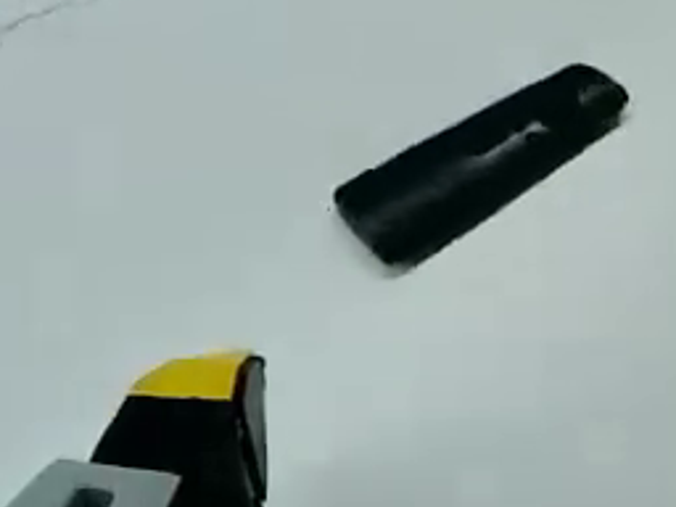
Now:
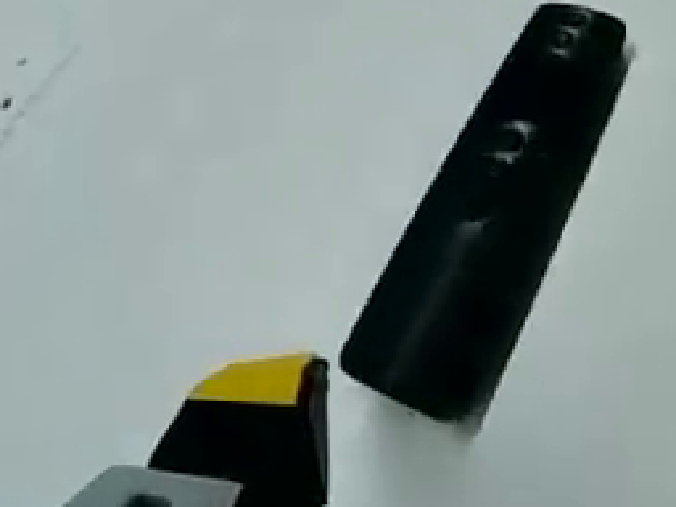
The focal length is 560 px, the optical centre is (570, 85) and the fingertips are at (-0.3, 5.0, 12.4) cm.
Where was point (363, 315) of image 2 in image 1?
[364, 174]
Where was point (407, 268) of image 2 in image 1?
[408, 166]
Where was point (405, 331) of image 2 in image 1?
[389, 201]
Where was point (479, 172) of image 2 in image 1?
[491, 133]
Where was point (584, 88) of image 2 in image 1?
[580, 123]
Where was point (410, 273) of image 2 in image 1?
[409, 170]
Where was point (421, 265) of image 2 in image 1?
[419, 168]
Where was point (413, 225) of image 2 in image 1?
[426, 143]
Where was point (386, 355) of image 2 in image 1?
[369, 207]
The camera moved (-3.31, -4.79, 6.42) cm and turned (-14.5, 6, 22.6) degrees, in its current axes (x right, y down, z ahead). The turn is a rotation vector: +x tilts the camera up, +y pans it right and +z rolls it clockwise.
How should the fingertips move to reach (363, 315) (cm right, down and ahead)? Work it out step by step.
In image 1: (364, 174)
Lens distortion: large, but it mostly cancels out here
Without the rotation = (364, 174) rotated by (14.5, -6, -22.6) degrees = (326, 121)
Shift in y = 121 - 315 = -194 px
Pixels from centre = 121 - 85 = 36 px
Depth = (focal length * move down - pixels from centre * move ahead) / shift = (560 * (-4.79) - 36 * 6.42) / (-194) = (-2682.4 - 231.12) / (-194) = -2913.52 / (-194) = 15.0 cm
Right of the camera ≈ -6.2 cm
Down from the camera ≈ 6.9 cm
From the fingertips = (right, down, depth) - fingertips = (-6.2, 6.9, 15.0) - (-0.3, 5.0, 12.4) = (-5.9, 1.9, 2.6) cm
Would closing now pinch that exact spot? no
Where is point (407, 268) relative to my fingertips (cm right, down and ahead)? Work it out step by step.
In image 1: (408, 166)
Lens distortion: large, but it mostly cancels out here
Without the rotation = (408, 166) rotated by (14.5, -6, -22.6) degrees = (364, 96)
Shift in y = 96 - 268 = -172 px
Pixels from centre = 96 - 85 = 11 px
Depth = (focal length * move down - pixels from centre * move ahead) / shift = (560 * (-4.79) - 11 * 6.42) / (-172) = (-2682.4 - 70.62) / (-172) = -2753.02 / (-172) = 16.0 cm
Right of the camera ≈ -5.0 cm
Down from the camera ≈ 5.6 cm
From the fingertips = (right, down, depth) - fingertips = (-5.0, 5.6, 16.0) - (-0.3, 5.0, 12.4) = (-4.7, 0.6, 3.6) cm
Would closing now pinch that exact spot? no
